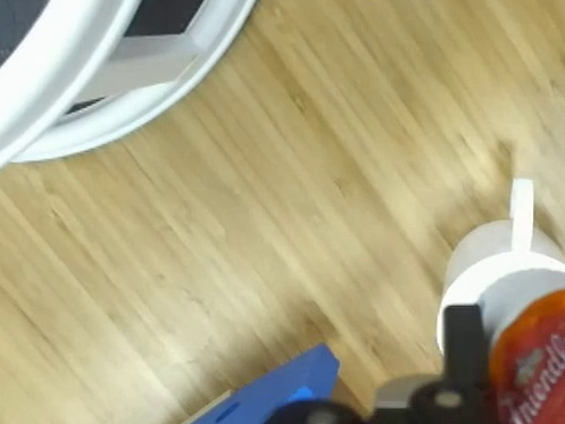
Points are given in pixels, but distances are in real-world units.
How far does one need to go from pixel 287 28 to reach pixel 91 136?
11.1 cm

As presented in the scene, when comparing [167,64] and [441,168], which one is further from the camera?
[441,168]

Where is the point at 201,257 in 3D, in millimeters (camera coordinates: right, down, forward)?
(-42, 25, 471)

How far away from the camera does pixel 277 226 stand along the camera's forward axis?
1.503 ft

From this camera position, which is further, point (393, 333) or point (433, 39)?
point (393, 333)

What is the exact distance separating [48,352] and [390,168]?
22.2 centimetres

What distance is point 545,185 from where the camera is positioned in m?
0.42

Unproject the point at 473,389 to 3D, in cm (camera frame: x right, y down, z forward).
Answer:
(2.9, 2.7, 12.5)

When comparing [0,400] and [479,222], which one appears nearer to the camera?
[479,222]

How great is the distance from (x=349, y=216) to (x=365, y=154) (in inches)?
1.38

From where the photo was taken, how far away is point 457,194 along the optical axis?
435 millimetres

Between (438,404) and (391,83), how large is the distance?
32.6 centimetres

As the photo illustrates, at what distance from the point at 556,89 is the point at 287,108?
140mm

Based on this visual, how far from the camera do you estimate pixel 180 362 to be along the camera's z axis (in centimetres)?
48.7

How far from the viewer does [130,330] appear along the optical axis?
1.604 feet

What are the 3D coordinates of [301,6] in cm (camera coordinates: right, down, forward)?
(1.1, -10.3, 43.1)

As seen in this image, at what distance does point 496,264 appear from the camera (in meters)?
0.35

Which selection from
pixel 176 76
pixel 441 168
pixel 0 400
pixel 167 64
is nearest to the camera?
pixel 167 64

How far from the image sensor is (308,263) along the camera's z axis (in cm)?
45.9

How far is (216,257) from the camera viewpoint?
18.47 inches

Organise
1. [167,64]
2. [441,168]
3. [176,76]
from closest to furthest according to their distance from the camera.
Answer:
1. [167,64]
2. [176,76]
3. [441,168]

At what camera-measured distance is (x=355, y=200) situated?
1.465ft

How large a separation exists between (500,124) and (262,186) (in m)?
0.13
